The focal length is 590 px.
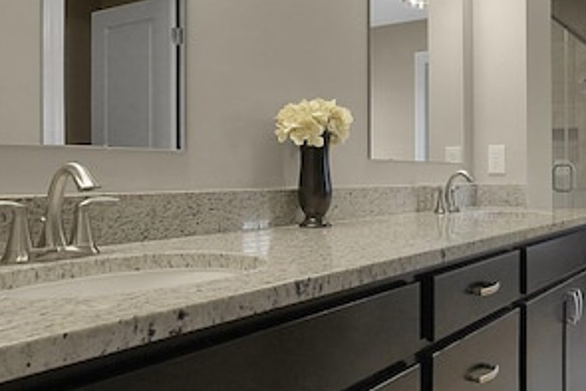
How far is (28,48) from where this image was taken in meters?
1.15

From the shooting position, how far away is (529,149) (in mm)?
2442

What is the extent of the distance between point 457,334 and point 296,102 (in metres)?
0.86

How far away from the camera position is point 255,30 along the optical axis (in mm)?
1597

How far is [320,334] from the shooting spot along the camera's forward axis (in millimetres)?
804

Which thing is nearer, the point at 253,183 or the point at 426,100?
the point at 253,183

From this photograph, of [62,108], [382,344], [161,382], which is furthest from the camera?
[62,108]

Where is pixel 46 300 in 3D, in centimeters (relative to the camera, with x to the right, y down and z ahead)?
(-25, 11, 69)

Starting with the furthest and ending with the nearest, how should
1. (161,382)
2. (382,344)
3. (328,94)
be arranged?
(328,94) → (382,344) → (161,382)

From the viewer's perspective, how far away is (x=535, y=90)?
8.18 feet

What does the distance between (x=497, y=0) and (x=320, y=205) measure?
59.7 inches

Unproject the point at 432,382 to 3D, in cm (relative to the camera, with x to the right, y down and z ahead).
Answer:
(26, 35, 106)

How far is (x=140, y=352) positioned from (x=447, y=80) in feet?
6.75

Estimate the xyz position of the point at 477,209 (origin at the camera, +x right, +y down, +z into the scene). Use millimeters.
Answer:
(794, 60, 2400)

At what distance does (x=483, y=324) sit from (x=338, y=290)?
22.0 inches

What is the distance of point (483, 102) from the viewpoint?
2.53 meters

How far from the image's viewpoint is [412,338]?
100 centimetres

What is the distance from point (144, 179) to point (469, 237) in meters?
0.72

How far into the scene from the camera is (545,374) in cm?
154

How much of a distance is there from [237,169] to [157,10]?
1.36 feet

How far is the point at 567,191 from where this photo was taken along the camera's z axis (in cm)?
321

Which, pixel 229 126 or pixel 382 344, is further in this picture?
pixel 229 126

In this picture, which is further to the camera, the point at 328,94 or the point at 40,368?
the point at 328,94
